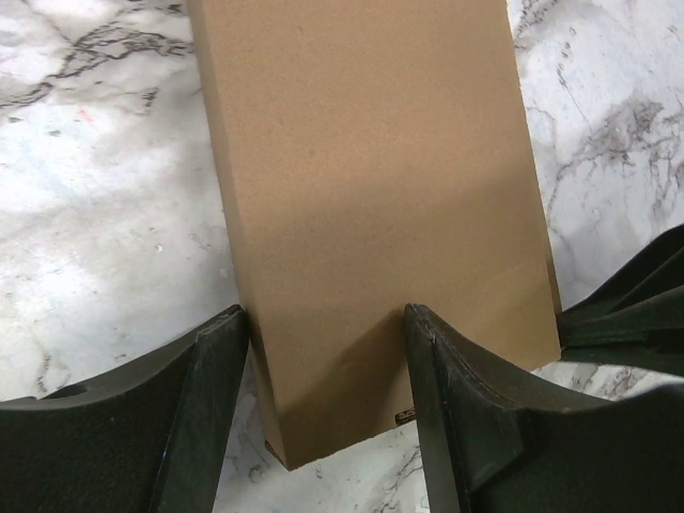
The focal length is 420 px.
[request] How far in the gripper's pointing direction does the box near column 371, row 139 lie beyond the fingertips?
[reply] 0.046m
[request] Should the TCP slide left or right to align with the box?
[reply] right
